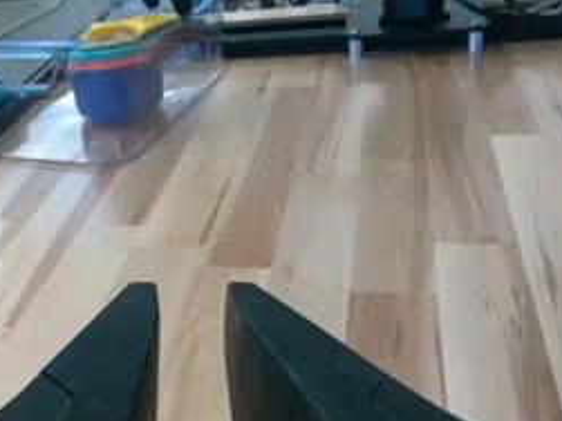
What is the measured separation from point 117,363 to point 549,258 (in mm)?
379

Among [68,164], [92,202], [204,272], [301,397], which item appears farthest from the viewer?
[68,164]

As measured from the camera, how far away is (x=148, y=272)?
0.429m

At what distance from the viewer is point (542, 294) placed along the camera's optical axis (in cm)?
39.4

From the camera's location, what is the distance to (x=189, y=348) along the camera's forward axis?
0.369 m

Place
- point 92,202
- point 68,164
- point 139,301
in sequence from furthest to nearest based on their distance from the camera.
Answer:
1. point 68,164
2. point 92,202
3. point 139,301

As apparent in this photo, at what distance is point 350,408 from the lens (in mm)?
71

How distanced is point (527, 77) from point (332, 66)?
0.169m

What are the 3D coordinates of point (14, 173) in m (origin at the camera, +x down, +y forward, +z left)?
(-0.030, 0.562, 0.216)

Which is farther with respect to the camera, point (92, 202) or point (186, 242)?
point (92, 202)

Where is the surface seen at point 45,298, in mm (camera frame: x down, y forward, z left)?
(52, 408, 137)

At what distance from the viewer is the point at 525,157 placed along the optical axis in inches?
20.60

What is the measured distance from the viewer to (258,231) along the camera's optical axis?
18.13 inches

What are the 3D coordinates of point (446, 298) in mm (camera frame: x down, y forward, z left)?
(45, 393, -81)

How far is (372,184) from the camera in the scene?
1.651 feet

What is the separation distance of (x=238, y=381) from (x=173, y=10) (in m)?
0.601

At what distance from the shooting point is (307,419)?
0.073 metres

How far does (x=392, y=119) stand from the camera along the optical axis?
59.2 centimetres

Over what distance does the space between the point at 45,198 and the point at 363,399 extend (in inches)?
18.99

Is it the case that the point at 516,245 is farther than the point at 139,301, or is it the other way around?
the point at 516,245

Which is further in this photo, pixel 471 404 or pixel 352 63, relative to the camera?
pixel 352 63

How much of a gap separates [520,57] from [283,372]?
66.3 centimetres

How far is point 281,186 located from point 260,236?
61 millimetres
